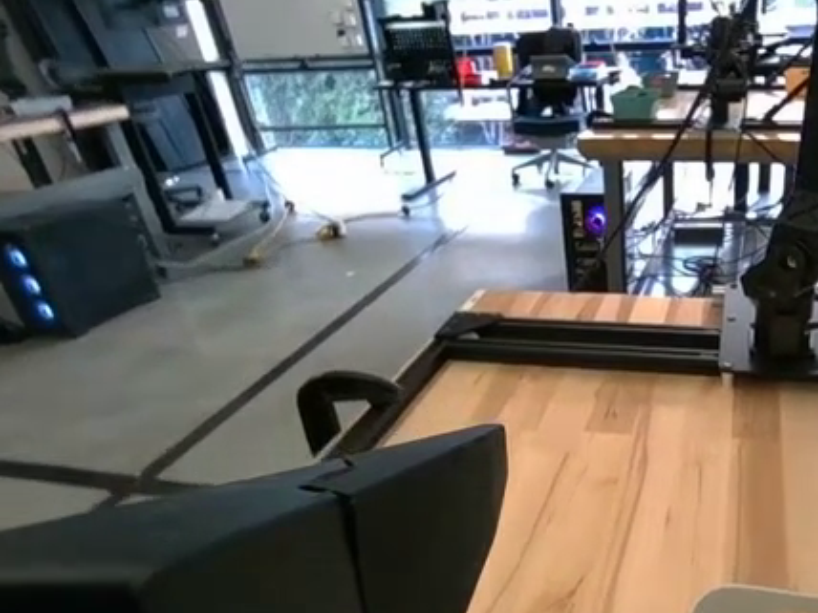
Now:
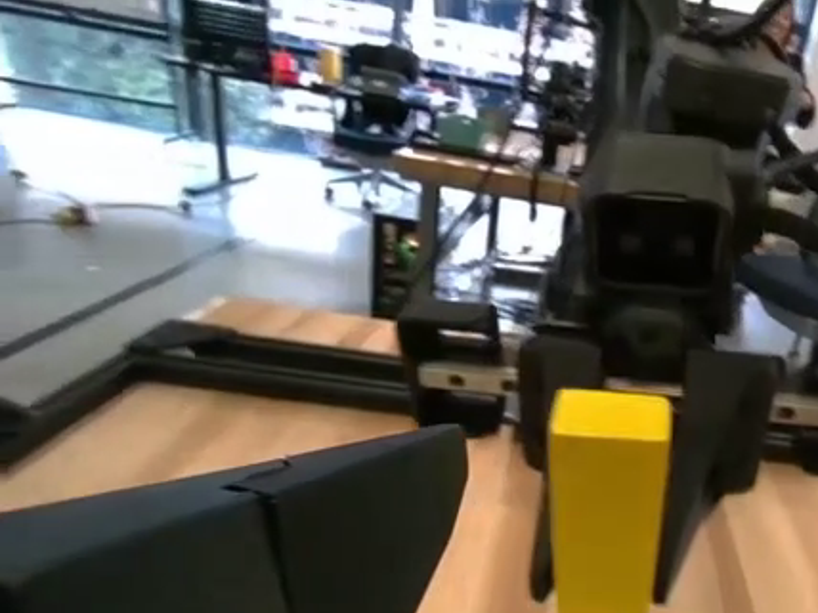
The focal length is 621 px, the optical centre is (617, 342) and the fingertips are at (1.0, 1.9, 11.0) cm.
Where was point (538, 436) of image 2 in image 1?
[757, 381]
